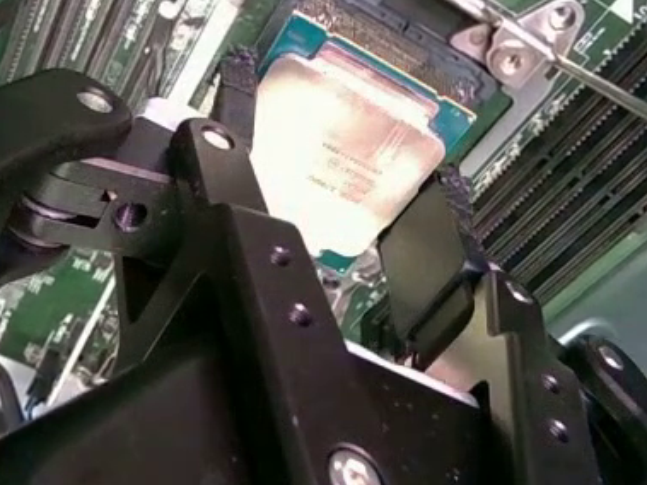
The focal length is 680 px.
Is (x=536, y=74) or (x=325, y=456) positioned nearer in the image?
(x=325, y=456)

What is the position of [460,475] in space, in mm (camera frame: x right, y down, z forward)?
(16, 27, 81)

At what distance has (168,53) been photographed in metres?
0.153

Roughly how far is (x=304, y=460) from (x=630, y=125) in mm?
134

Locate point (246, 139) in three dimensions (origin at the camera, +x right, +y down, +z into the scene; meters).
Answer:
(-0.013, -0.018, 0.116)

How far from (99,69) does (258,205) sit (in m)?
0.080

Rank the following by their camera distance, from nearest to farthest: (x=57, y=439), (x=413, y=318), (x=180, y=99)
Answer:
(x=57, y=439)
(x=413, y=318)
(x=180, y=99)

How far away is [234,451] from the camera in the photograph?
0.221ft

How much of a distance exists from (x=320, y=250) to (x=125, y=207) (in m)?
0.066

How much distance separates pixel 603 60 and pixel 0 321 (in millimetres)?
194

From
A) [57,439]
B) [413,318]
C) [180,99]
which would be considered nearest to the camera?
[57,439]

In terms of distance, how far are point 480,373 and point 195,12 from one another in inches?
3.84

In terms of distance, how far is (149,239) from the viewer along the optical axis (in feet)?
0.350

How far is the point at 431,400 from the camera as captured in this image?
0.090 metres

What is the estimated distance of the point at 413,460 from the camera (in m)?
0.079

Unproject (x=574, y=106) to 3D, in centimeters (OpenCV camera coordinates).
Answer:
(5.8, -3.2, 16.0)

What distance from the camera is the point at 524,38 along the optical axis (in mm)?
146

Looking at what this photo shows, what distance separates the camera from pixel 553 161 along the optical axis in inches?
6.68

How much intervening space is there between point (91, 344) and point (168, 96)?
0.101 m

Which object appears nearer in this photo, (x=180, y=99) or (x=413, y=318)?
(x=413, y=318)

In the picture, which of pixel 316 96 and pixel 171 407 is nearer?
pixel 171 407

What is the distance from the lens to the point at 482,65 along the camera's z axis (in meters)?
0.152

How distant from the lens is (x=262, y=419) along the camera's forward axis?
6.7cm
